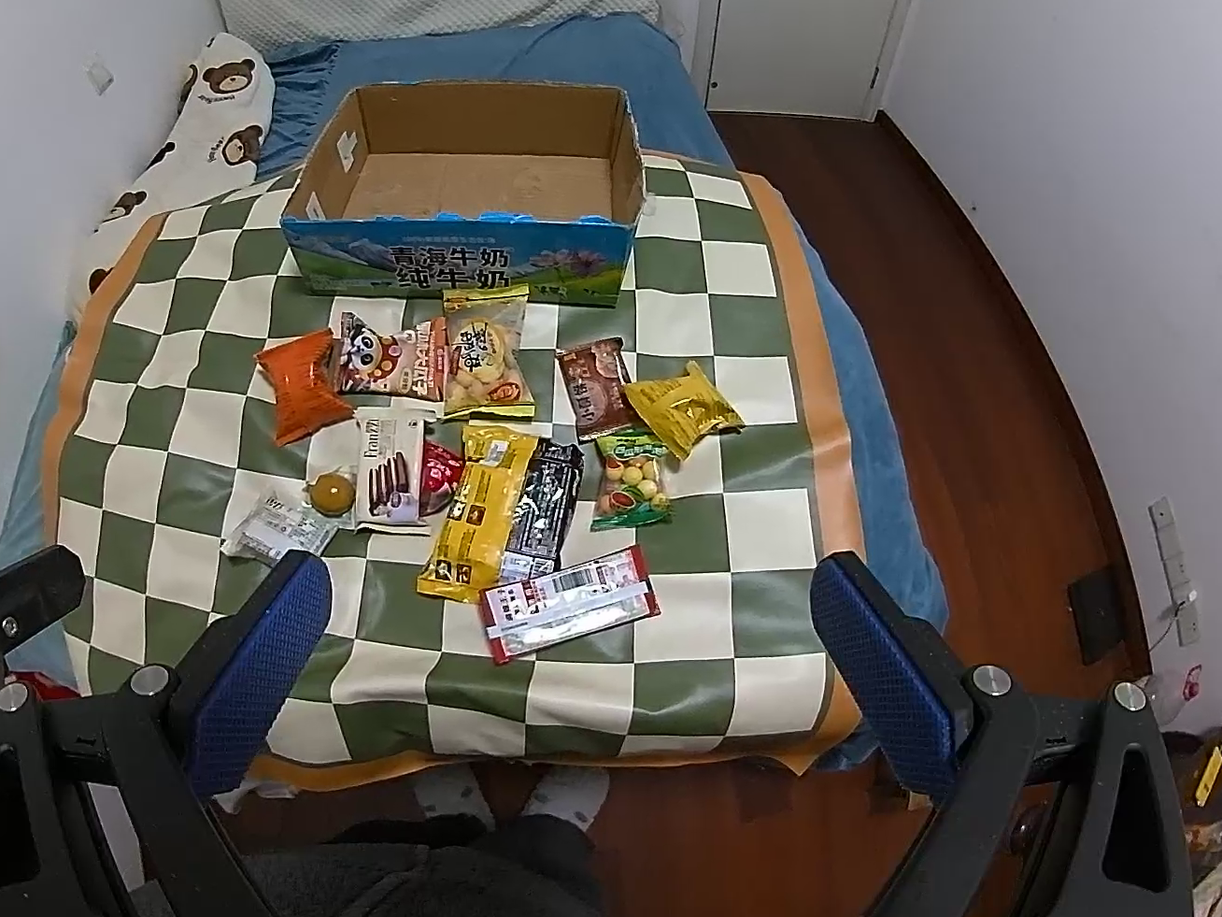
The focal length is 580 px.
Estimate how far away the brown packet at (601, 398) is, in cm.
54.8
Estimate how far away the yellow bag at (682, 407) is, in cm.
52.1
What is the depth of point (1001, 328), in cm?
150.0
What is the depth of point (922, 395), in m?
1.37
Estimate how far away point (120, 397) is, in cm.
48.5
